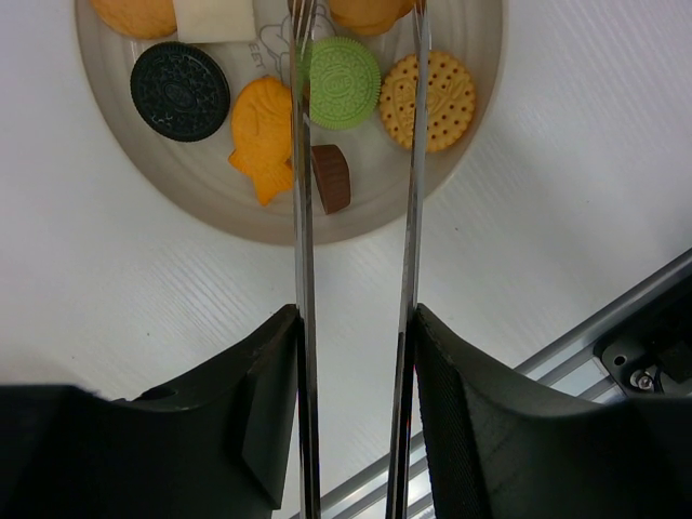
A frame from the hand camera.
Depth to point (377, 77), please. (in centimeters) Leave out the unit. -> 20.9
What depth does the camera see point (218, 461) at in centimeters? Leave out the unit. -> 6.5
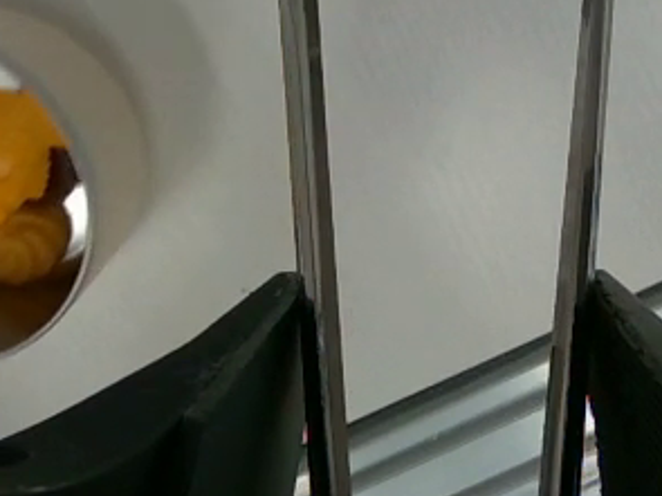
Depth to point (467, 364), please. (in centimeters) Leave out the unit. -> 36.3
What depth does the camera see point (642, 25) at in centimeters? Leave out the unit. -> 30.4
